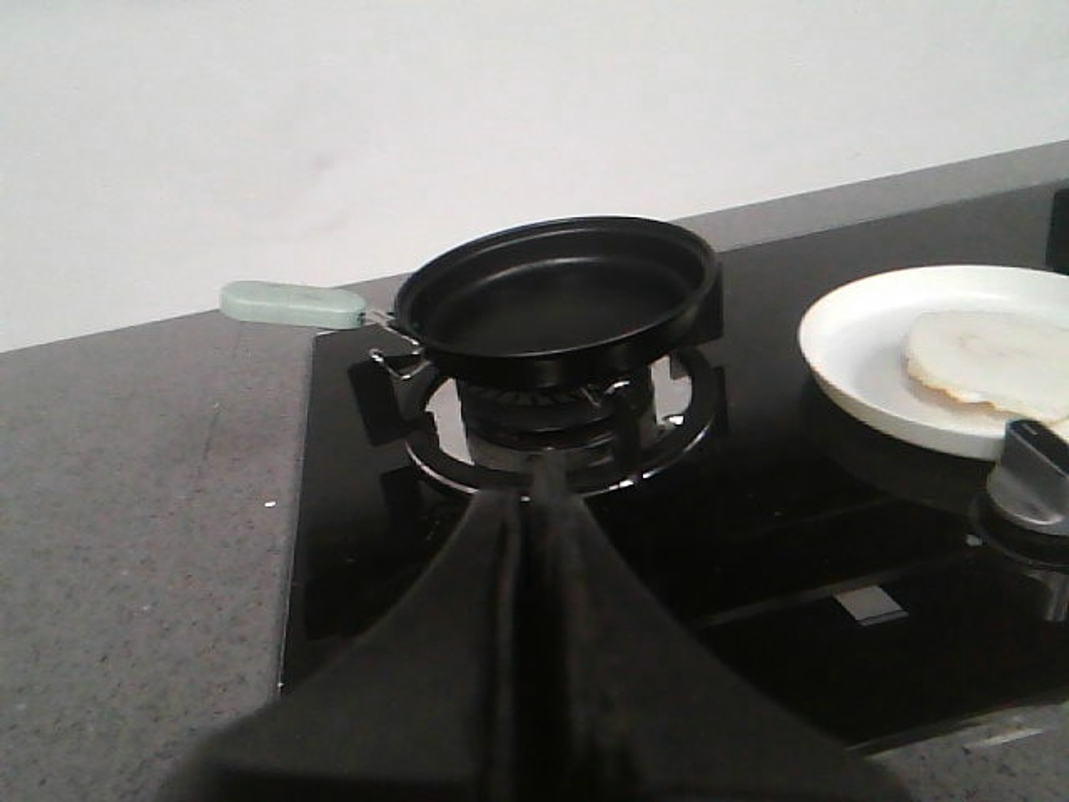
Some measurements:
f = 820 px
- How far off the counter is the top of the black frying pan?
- It reaches 8.9 centimeters.
